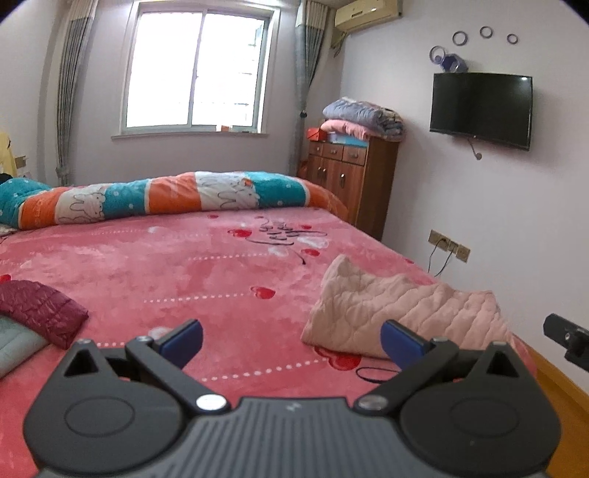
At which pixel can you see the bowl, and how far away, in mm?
not in the image
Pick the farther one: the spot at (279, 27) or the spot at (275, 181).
spot at (279, 27)
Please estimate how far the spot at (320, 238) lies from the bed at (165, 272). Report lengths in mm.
511
